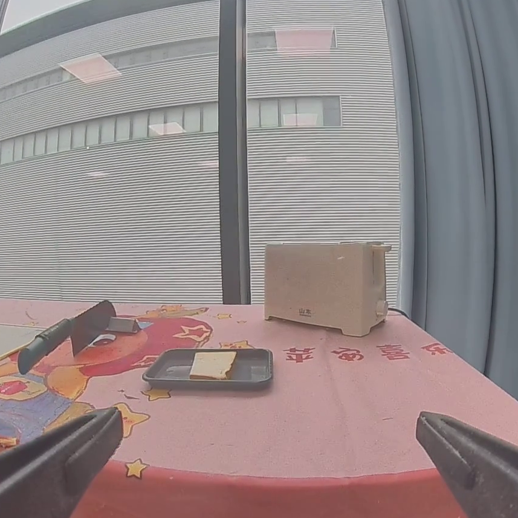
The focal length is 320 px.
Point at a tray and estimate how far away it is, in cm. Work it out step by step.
Pixel: (169, 372)
Opposite edges: (147, 369), (272, 369)
Size in the image = 272 - 147 = 125 px
Actual size: about 16.3 cm
Distance from the camera = focal length * actual size / size in the image = 320 * 16.3 / 125 = 41.7 cm
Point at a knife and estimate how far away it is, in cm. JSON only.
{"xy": [84, 327], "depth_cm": 46.7}
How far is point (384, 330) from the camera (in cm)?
54.6
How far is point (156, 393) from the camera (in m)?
0.341
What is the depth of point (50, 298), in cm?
128.6
